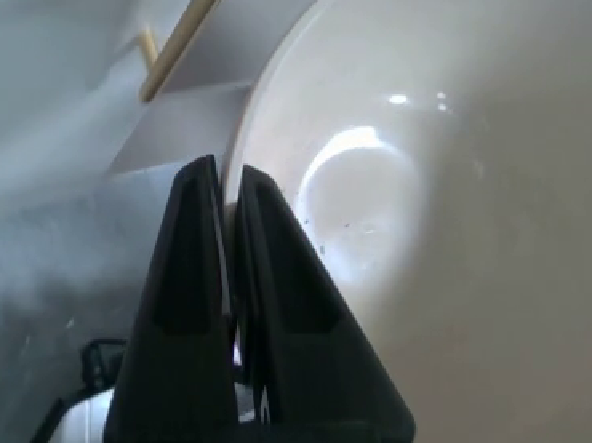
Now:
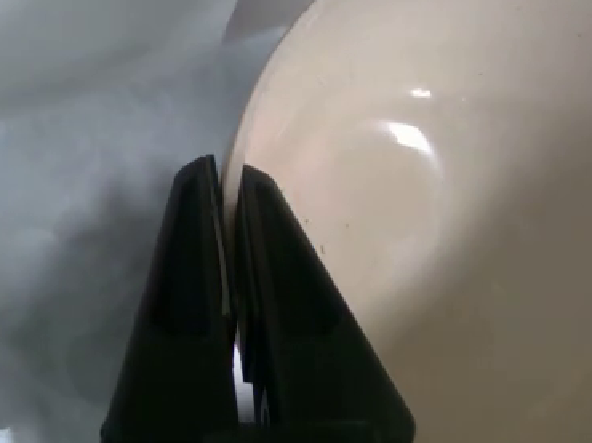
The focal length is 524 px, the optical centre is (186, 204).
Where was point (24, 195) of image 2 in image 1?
out of view
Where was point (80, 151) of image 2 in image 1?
out of view
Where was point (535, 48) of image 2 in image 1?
hidden
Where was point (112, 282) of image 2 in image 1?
out of view
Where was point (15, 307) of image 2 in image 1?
out of view
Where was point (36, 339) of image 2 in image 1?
out of view
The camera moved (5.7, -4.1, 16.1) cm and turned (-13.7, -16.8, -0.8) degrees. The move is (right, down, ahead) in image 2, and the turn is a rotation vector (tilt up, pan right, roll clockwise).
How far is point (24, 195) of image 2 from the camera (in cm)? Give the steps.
Same point in image 1: out of view, so can't triangulate
Depth by eye ≈ 65.4 cm
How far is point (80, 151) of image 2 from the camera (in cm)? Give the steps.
Same point in image 1: out of view, so can't triangulate
Depth by eye ≈ 65.3 cm
